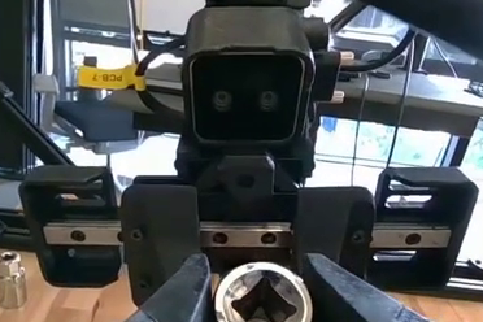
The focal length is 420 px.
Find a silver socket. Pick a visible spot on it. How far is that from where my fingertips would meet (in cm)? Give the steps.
Where the fingertips would meet: pixel (261, 273), depth ~ 10.9 cm
Silver socket: pixel (11, 277), depth ~ 44.4 cm
Forward = object depth - fingertip depth = 44.4 - 10.9 = 33.5 cm
Right of the fingertips ~ -23.3 cm
Down from the fingertips ~ 6.2 cm
Total distance = sqrt(forward**2 + right**2 + down**2) = sqrt(33.5**2 + (-23.3)**2 + 6.2**2) = 41.3 cm
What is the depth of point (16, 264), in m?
0.447
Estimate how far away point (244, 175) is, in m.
0.174
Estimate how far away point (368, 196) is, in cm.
15.4
